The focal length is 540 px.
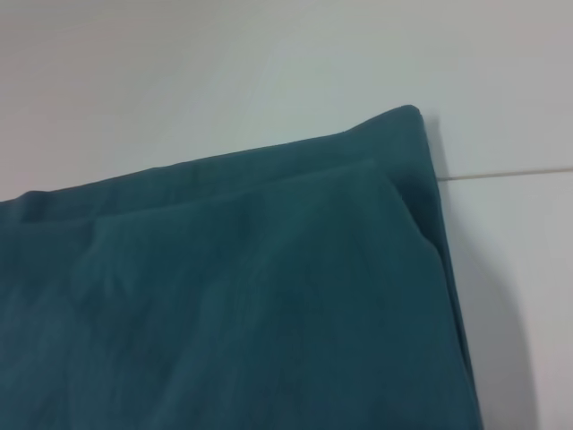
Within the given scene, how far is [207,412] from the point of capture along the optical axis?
0.808 ft

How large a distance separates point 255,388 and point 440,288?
96 mm

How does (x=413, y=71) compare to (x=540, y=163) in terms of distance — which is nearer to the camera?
(x=540, y=163)

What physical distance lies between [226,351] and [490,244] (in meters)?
0.14

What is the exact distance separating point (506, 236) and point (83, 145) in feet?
1.04

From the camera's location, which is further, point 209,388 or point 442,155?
point 442,155

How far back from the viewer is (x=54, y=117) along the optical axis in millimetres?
470

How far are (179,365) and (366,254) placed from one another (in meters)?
0.11

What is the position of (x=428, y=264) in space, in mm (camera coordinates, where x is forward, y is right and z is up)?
(263, 66, -23)

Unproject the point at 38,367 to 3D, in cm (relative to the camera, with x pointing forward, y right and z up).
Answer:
(29.0, -13.4, -8.0)

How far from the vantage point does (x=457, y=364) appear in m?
0.23

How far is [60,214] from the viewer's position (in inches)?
14.79

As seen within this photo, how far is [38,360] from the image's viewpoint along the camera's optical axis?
0.29 meters

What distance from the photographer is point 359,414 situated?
0.23 metres

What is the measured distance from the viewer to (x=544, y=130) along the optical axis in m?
0.32

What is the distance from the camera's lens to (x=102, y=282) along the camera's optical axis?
0.32 m

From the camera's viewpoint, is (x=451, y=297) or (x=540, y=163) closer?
(x=451, y=297)
